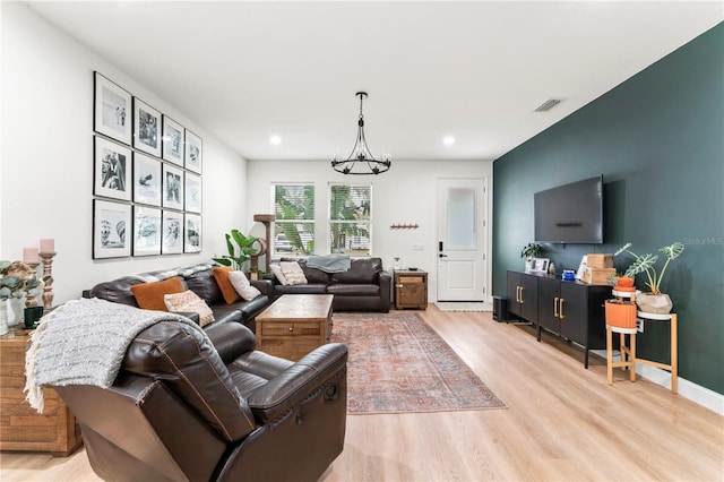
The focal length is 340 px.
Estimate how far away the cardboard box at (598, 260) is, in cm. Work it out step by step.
Opposite edges: (586, 261), (613, 261)
Physical span ≈ 25.6 cm
Span in the image = 613 - 586 = 27 px
Depth = focal length * physical span / span in the image = 340 * 25.6 / 27 = 322.4 cm
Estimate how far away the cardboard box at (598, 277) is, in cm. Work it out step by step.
Opposite edges: (583, 275), (615, 276)
Physical span ≈ 29.5 cm
Span in the image = sqrt((615 - 583)^2 + (276 - 275)^2) = 32 px
Depth = focal length * physical span / span in the image = 340 * 29.5 / 32 = 313.4 cm
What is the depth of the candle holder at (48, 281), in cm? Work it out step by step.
Opposite edges: (47, 251), (47, 311)
Physical span ≈ 38.4 cm
Span in the image = 311 - 251 = 60 px
Depth = focal length * physical span / span in the image = 340 * 38.4 / 60 = 217.6 cm
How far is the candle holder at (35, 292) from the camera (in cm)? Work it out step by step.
Opposite edges: (33, 263), (32, 306)
Physical span ≈ 26.1 cm
Span in the image = sqrt((33 - 32)^2 + (306 - 263)^2) = 43 px
Depth = focal length * physical span / span in the image = 340 * 26.1 / 43 = 206.4 cm
